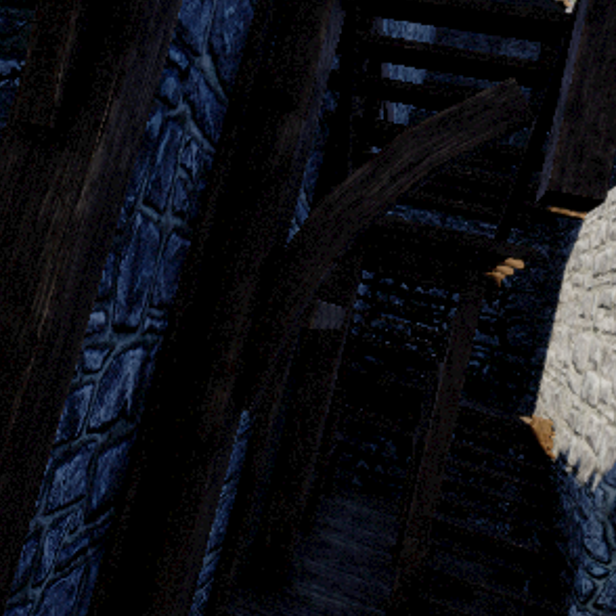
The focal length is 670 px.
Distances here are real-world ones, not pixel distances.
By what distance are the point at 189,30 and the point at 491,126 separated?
1508 millimetres

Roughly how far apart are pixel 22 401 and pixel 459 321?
250 inches

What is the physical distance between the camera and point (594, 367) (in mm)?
9112

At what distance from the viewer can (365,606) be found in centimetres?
830

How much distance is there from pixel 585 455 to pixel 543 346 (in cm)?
426

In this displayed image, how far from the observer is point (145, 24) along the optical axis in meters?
1.95

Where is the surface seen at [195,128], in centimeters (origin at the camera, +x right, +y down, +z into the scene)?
(-47, -76, 270)

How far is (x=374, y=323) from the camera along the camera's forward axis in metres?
13.7

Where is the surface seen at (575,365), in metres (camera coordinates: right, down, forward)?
(3.85, 0.75, 10.15)

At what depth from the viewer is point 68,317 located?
202 cm

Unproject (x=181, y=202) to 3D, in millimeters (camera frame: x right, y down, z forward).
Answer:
(-540, -461, 2773)

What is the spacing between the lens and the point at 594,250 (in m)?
10.4

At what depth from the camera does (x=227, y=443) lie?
336 cm

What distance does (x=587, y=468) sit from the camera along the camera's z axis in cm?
851

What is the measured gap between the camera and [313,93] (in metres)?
3.22

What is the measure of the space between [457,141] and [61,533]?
235 centimetres

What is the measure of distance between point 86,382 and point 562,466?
28.3ft
